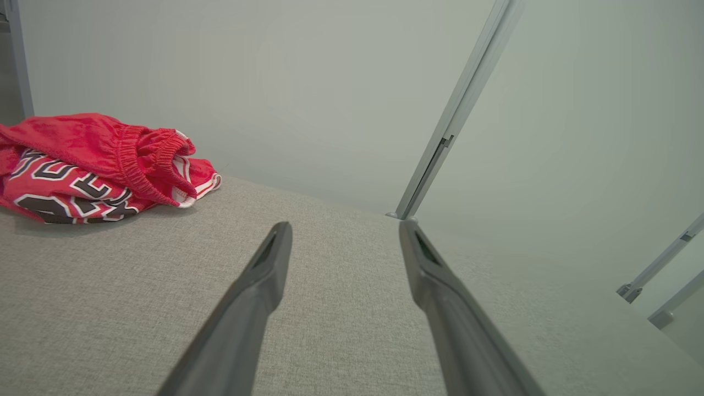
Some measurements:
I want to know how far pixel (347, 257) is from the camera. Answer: 32.9 centimetres
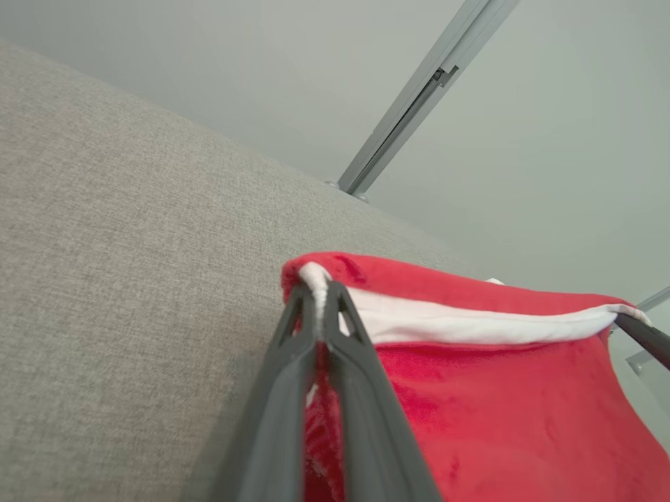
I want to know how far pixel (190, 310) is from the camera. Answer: 14.3 centimetres
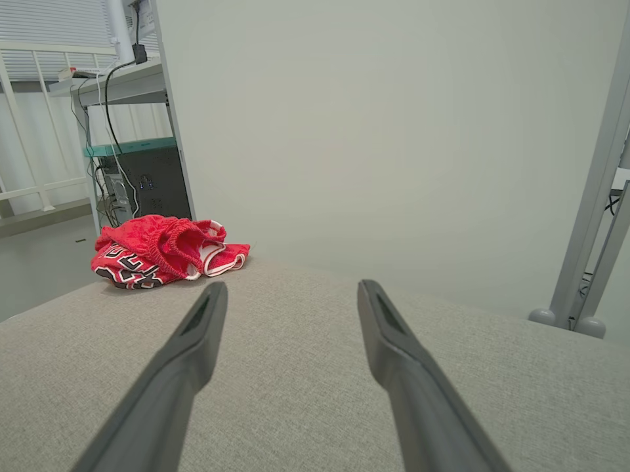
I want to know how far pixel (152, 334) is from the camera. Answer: 32.9 centimetres
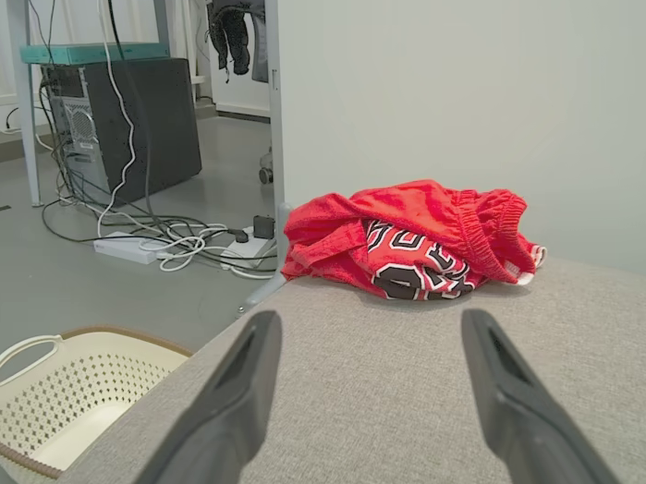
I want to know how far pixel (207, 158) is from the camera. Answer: 231.4 centimetres
